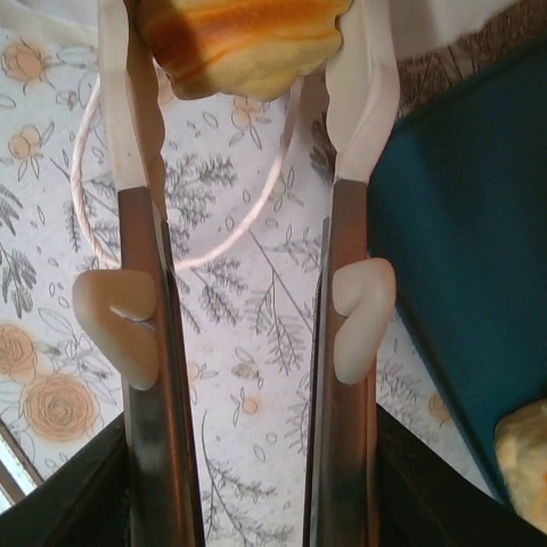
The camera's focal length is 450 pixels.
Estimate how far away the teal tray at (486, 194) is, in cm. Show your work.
Actual size ~ 20.6 cm
Edges: (486, 71), (486, 479)
Size in the image = 479 - 71 = 408 px
Depth = focal length * actual size / size in the image = 450 * 20.6 / 408 = 22.7 cm
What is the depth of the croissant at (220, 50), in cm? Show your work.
Actual size ~ 4.5 cm
Edges: (152, 50), (337, 50)
Size in the image = 337 - 152 = 185 px
Depth = focal length * actual size / size in the image = 450 * 4.5 / 185 = 10.9 cm
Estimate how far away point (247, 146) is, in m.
0.212
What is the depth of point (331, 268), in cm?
7.7
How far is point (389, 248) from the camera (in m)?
0.217
